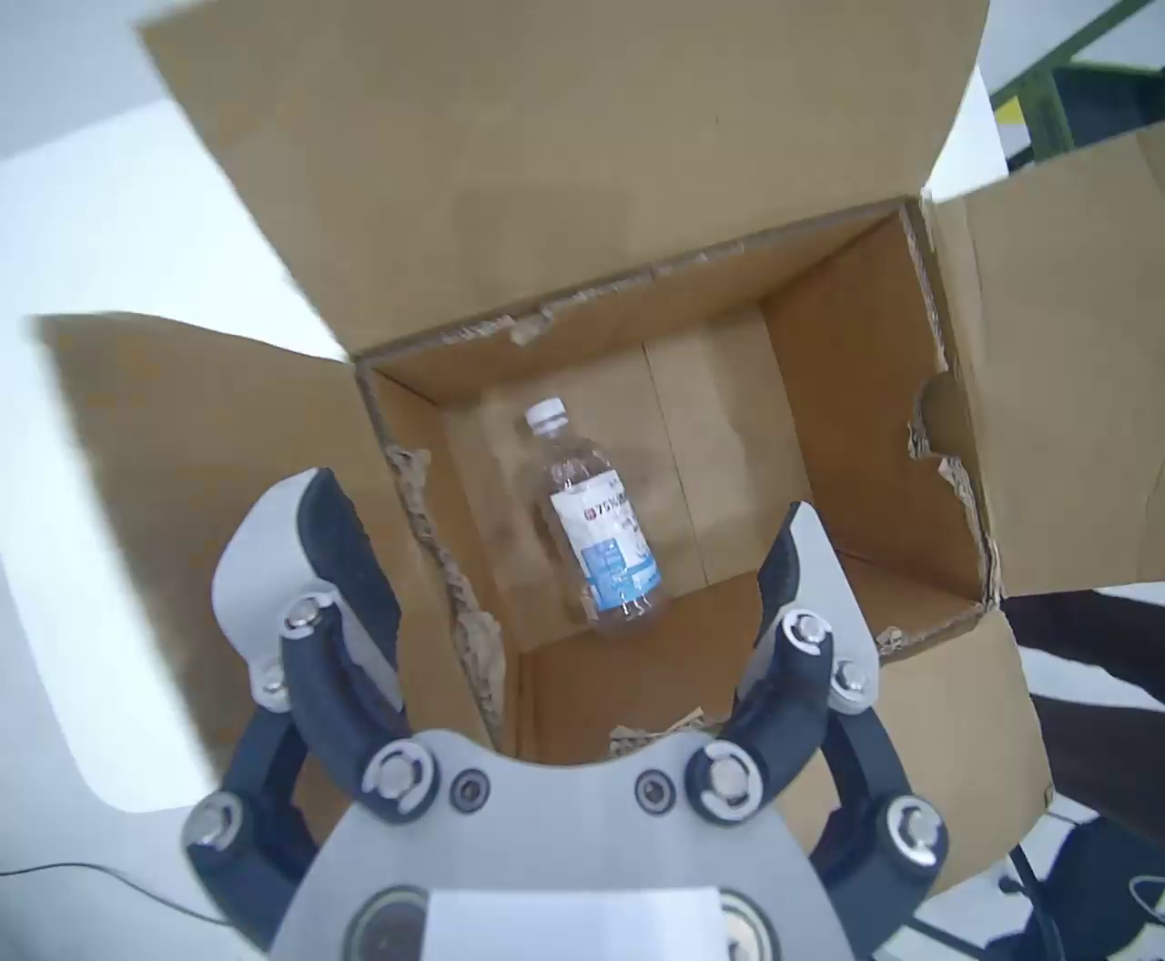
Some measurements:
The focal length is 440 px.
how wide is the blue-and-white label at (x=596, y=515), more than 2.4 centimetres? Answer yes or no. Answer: Yes
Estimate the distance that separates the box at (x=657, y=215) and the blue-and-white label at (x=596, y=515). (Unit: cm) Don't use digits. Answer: Eighteen centimetres
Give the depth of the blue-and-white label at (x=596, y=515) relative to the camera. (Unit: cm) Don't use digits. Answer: Thirty-one centimetres
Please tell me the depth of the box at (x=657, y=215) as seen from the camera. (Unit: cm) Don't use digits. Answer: Nineteen centimetres
